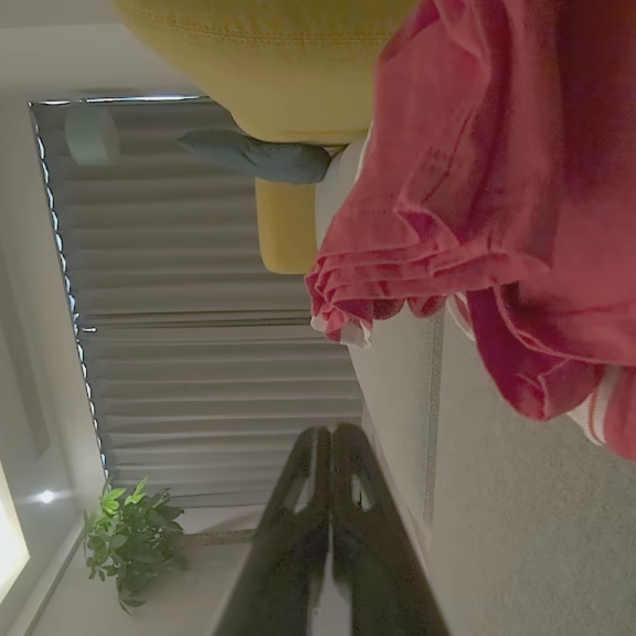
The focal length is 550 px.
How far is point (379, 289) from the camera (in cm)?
18.2
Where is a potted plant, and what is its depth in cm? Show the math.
Location: (134, 537)
Endpoints: (91, 570), (171, 506)
Span in the image = √((171 − 91)² + (570 − 506)²) = 102 px
True span ≈ 64.9 cm
Distance from the camera = focal length × true span ÷ span in the image = 550 × 64.9 ÷ 102 = 350.0 cm
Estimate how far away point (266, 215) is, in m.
2.81
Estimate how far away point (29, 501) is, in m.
3.69
